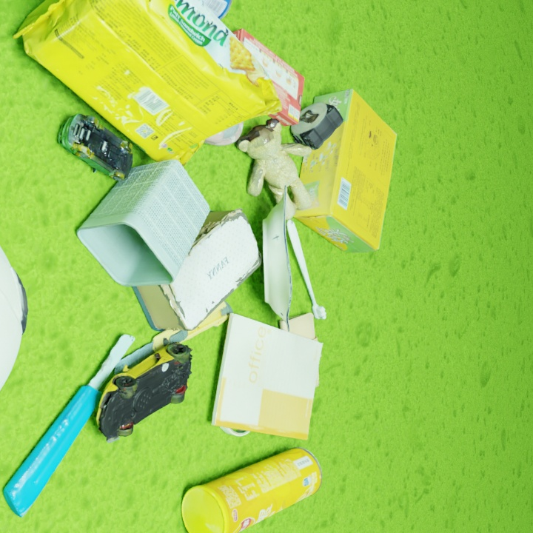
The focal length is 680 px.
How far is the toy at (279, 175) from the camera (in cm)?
94.1
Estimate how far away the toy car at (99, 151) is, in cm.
71.4
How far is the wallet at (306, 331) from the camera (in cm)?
100.3
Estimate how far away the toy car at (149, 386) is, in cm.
75.0
